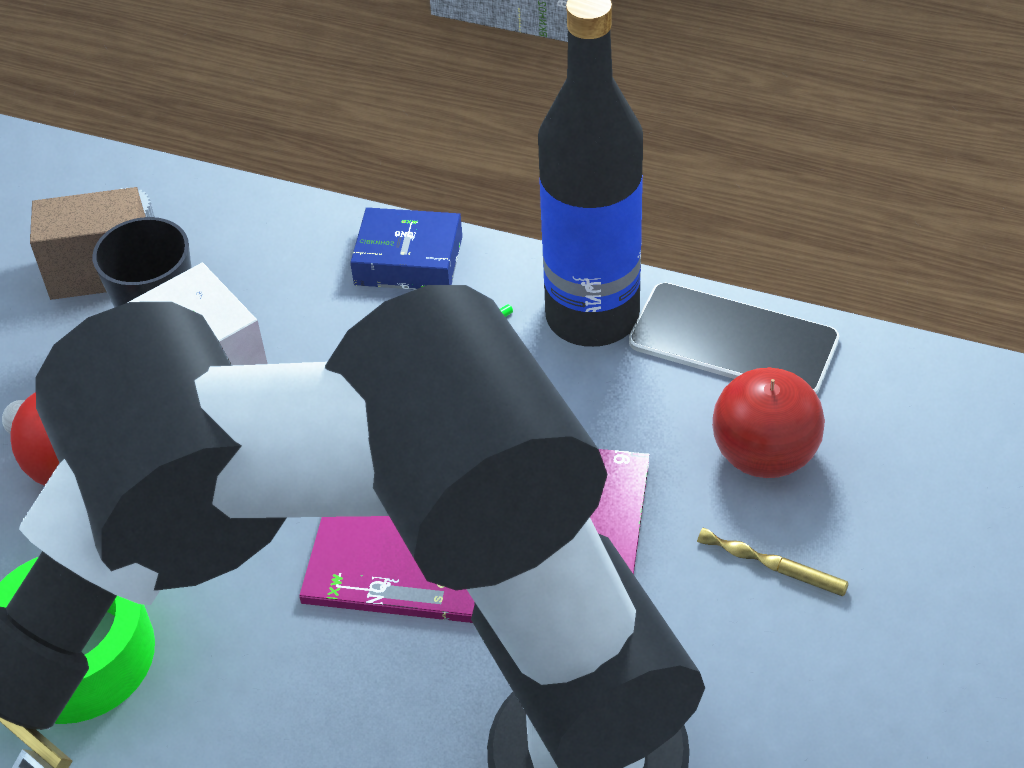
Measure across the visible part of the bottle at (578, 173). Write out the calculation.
Real size ≈ 7.5 cm
Edges: (539, 173), (642, 173)
Size in the image = 642 - 539 = 103 px
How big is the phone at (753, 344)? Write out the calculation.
Real size ≈ 15.3 cm
Edges: (640, 314), (828, 365)
Size in the image = √((828 - 640)² + (365 - 314)²) = 195 px
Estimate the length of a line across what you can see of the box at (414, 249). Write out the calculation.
Real size ≈ 8.5 cm
Edges: (355, 246), (458, 252)
Size in the image = √((458 - 355)² + (252 - 246)²) = 103 px
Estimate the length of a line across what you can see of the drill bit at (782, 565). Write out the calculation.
Real size ≈ 11.0 cm
Edges: (699, 534), (846, 589)
Size in the image = √((846 - 699)² + (589 - 534)²) = 157 px
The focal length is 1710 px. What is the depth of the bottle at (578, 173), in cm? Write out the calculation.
Depth = focal length × real size / size in the image = 1710 × 7.5 / 103 = 124.5 cm
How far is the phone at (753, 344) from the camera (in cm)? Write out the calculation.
Depth = focal length × real size / size in the image = 1710 × 15.3 / 195 = 134.2 cm
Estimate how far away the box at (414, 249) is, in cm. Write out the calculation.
Depth = focal length × real size / size in the image = 1710 × 8.5 / 103 = 141.1 cm
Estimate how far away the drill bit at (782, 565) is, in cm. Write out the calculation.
Depth = focal length × real size / size in the image = 1710 × 11.0 / 157 = 119.8 cm
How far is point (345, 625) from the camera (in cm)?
119.3
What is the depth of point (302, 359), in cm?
135.8
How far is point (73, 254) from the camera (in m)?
1.38
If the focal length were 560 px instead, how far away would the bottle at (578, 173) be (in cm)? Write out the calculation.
Depth = focal length × real size / size in the image = 560 × 7.5 / 103 = 40.8 cm
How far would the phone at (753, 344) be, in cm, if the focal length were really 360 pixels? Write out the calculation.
Depth = focal length × real size / size in the image = 360 × 15.3 / 195 = 28.2 cm
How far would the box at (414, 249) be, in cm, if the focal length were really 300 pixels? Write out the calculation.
Depth = focal length × real size / size in the image = 300 × 8.5 / 103 = 24.8 cm
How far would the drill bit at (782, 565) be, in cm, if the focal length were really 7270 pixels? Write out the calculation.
Depth = focal length × real size / size in the image = 7270 × 11.0 / 157 = 509.4 cm
